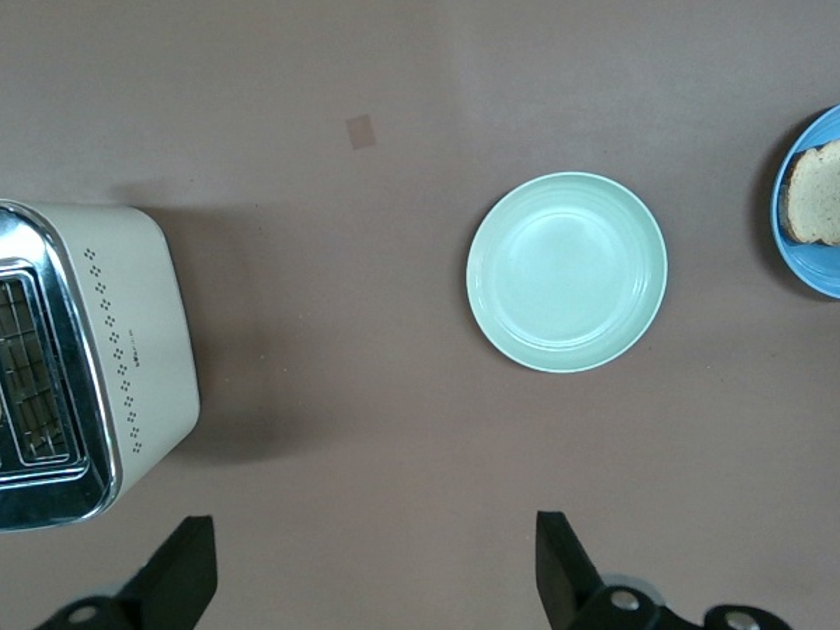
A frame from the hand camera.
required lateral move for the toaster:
Left
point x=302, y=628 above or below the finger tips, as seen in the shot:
Below
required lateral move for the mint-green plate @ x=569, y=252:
Right
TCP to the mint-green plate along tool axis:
39 centimeters
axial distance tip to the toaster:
23 centimeters
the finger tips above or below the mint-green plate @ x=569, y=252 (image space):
Below
